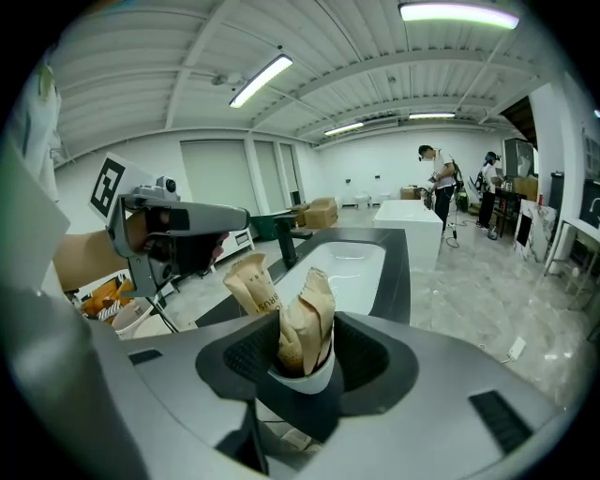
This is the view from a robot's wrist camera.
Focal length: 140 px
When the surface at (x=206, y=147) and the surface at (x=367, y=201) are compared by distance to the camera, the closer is the surface at (x=206, y=147).
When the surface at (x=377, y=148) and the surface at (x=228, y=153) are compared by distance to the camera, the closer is the surface at (x=228, y=153).
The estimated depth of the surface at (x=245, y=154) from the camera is 3.37 m.
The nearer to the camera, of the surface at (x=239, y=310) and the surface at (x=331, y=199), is the surface at (x=239, y=310).
